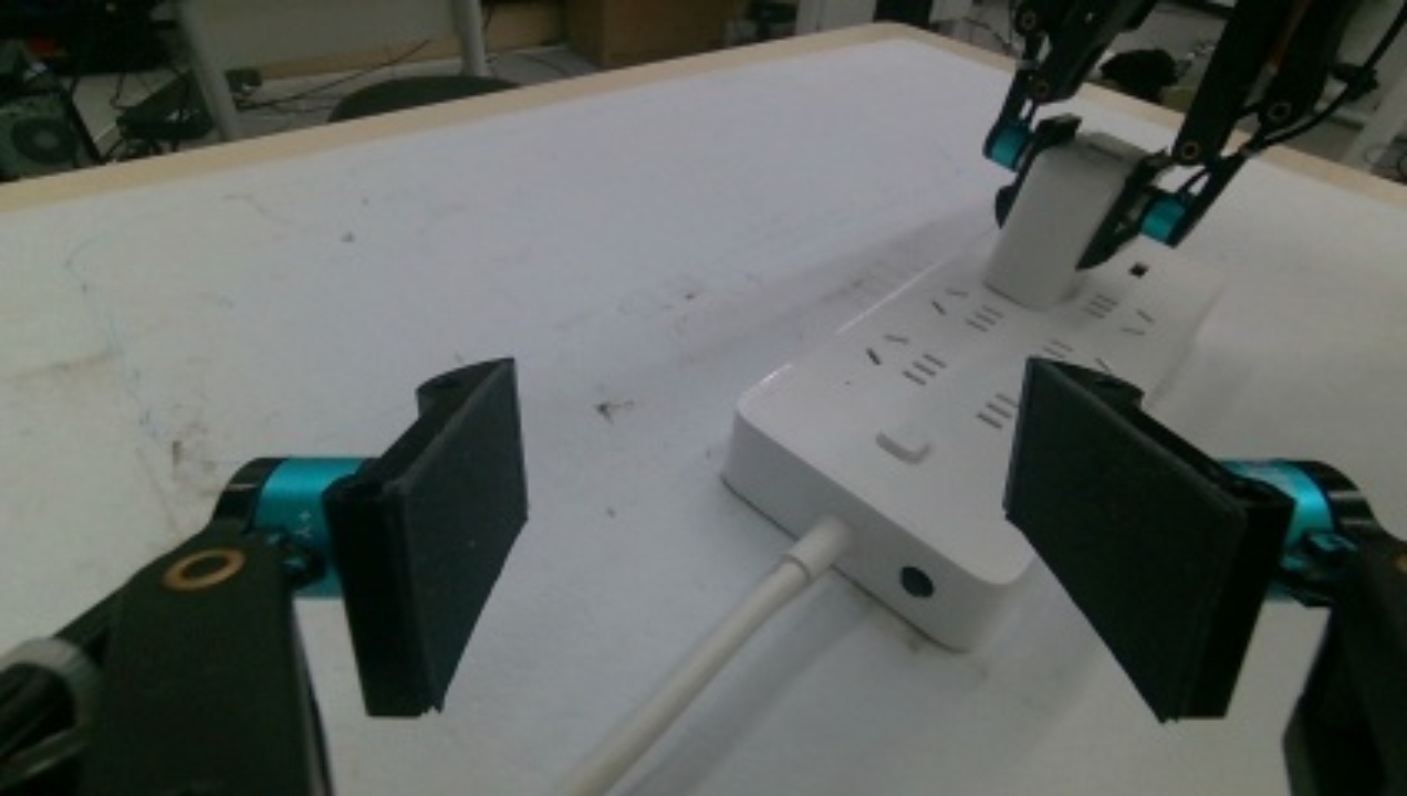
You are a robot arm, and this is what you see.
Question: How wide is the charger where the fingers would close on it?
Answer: Approx. 27 millimeters

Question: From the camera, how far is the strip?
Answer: Approx. 209 millimeters

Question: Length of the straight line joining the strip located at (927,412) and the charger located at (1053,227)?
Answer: Approx. 89 millimeters

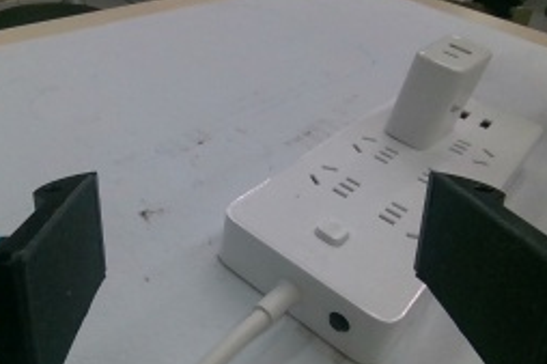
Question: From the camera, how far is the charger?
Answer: Approx. 243 millimeters

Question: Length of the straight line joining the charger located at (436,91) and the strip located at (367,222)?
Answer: Approx. 88 millimeters

